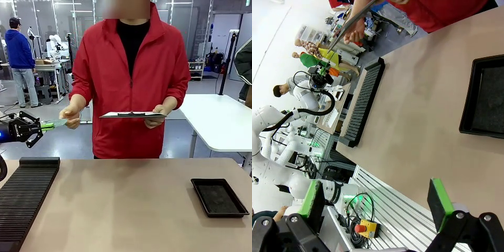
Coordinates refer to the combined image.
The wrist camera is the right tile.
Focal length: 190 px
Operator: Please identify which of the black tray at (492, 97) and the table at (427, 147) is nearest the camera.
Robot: The black tray is the nearer one.
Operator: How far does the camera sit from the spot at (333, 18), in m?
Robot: It's 4.490m away.
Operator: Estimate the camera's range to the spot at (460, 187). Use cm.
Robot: I'd estimate 38.0cm.
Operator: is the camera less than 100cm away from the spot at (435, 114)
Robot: Yes.
